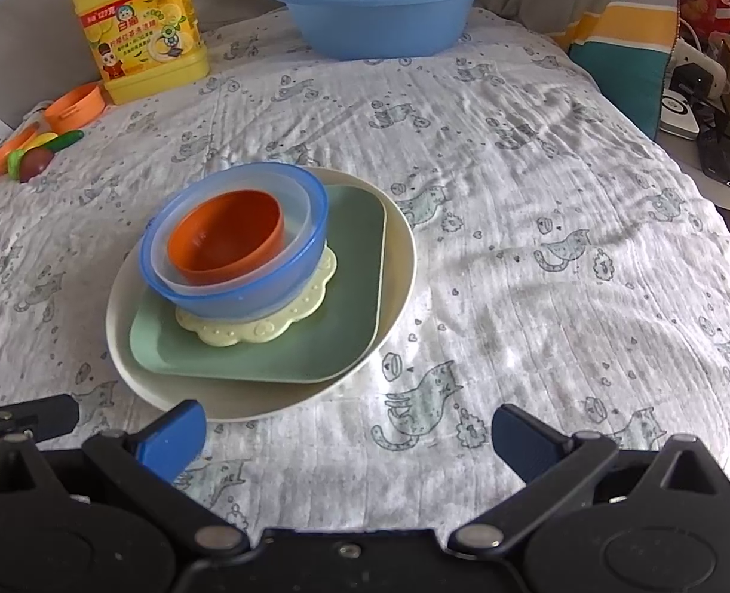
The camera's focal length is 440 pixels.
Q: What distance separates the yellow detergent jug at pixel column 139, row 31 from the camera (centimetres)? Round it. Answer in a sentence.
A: The camera sees the yellow detergent jug at pixel column 139, row 31 at a depth of 43 cm.
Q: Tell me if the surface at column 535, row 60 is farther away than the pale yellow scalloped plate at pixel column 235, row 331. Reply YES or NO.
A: YES
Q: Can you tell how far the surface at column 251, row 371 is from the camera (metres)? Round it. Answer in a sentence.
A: The camera sees the surface at column 251, row 371 at a depth of 0.21 m.
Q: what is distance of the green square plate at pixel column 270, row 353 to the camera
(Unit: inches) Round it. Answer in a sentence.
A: The range from the camera to the green square plate at pixel column 270, row 353 is 9 in.
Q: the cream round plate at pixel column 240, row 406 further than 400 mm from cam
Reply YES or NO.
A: NO
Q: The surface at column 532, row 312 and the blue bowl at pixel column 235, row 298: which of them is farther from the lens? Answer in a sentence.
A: Between the surface at column 532, row 312 and the blue bowl at pixel column 235, row 298, the object deeper in the scene is the surface at column 532, row 312.
